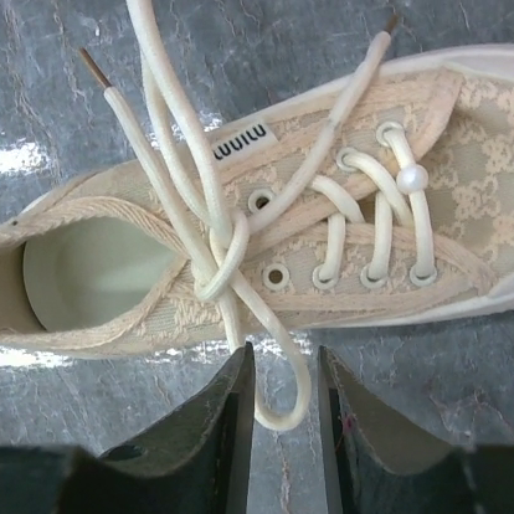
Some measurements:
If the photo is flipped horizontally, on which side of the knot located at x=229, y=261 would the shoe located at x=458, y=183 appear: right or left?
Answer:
Left.
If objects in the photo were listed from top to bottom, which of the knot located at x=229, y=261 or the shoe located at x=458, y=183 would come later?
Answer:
The knot.
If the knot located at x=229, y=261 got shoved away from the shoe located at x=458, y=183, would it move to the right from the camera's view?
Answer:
No.
